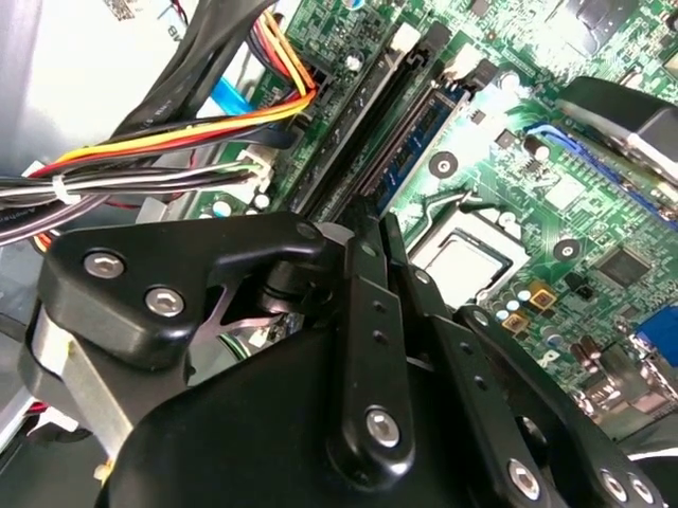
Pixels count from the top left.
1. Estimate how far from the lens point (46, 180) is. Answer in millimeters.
122
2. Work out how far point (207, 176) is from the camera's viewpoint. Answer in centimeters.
13.9
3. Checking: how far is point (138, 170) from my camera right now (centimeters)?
12.6
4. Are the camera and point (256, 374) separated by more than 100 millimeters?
no
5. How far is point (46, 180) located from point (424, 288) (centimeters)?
11.6
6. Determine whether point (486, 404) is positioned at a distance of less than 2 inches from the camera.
no
